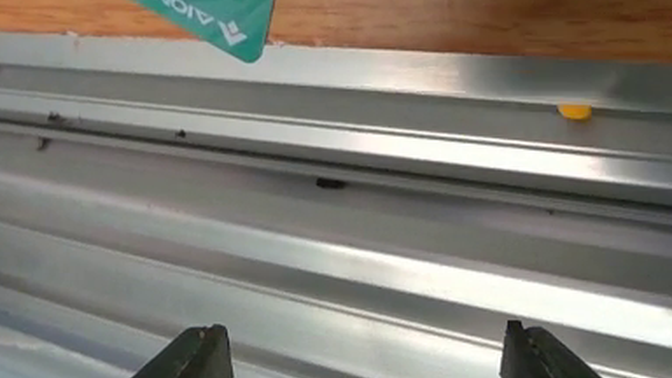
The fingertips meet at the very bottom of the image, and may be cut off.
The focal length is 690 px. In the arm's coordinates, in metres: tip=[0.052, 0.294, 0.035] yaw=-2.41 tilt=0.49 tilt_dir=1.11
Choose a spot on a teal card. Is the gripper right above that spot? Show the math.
Teal card: pixel (221, 7)
Going straight down, the gripper lands at: (475, 175)
Offset right in the image ~ -0.041 m
Offset up in the image ~ 0.033 m
Image right, in the arm's axes = (cos(yaw), sin(yaw)) = (cos(-2.41), sin(-2.41)) = (-0.744, -0.668)
Image up, in the arm's axes = (-sin(yaw), cos(yaw)) = (0.668, -0.744)
Move = offset right * image right + offset up * image up = -0.041 * (-0.744, -0.668) + 0.033 * (0.668, -0.744) = (0.053, 0.003) m
Goal = tip + move = (0.052, 0.294) + (0.053, 0.003) = (0.105, 0.297) m
Distance to move = sqrt(0.053**2 + 0.003**2) = 0.053 m
Lined up (within 0.02 m)? 0.053 >= 0.02, so no
